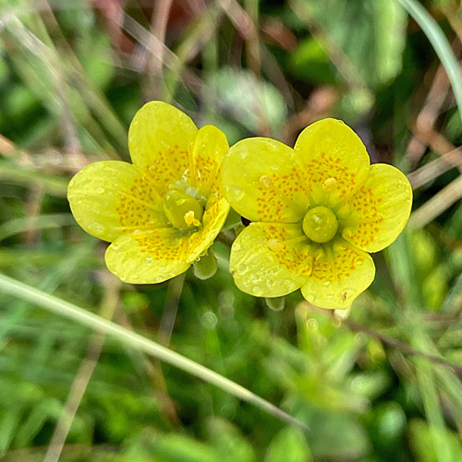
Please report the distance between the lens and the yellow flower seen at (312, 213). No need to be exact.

12 cm

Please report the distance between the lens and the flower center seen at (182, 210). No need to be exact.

12 cm

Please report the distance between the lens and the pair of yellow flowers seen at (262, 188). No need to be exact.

11 cm

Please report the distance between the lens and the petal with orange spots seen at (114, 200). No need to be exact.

12 cm

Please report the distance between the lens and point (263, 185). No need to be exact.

11 cm

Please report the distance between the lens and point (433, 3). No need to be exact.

16 cm

